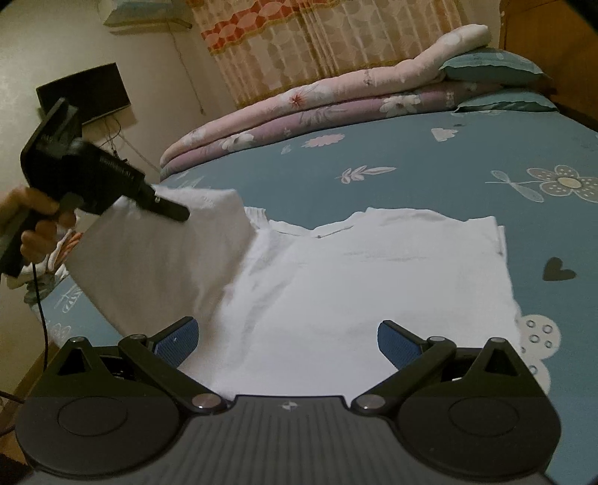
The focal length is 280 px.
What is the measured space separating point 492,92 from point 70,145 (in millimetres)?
1155

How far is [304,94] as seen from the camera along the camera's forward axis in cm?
101.4

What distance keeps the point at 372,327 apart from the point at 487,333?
3.96 inches

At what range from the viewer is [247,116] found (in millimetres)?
1175

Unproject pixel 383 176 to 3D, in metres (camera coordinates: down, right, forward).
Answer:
(-0.146, 0.172, 0.472)

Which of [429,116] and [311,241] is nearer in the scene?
[311,241]

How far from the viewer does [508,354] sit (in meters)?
0.064

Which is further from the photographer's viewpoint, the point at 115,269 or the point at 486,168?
the point at 486,168

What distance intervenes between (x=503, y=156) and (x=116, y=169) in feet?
1.977

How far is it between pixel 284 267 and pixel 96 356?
0.917 feet

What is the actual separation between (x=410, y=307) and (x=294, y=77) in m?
2.600

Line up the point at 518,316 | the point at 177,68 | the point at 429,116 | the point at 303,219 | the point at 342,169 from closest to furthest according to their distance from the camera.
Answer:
the point at 518,316 < the point at 303,219 < the point at 342,169 < the point at 429,116 < the point at 177,68

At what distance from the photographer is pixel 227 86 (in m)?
2.473

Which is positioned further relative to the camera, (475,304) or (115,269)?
(115,269)

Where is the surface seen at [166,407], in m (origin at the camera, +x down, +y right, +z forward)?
(0.034, -0.027, 0.051)

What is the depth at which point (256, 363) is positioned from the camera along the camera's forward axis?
0.774 ft

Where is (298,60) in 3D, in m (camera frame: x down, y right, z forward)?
(-1.771, 0.089, 2.058)

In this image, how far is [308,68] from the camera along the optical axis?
2.087 metres

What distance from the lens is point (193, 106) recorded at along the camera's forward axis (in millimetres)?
2348

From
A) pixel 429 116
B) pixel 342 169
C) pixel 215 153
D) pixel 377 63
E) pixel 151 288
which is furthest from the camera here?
pixel 377 63

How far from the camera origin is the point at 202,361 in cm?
25.8

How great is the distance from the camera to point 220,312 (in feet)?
1.020

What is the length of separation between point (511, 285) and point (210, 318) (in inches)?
12.39
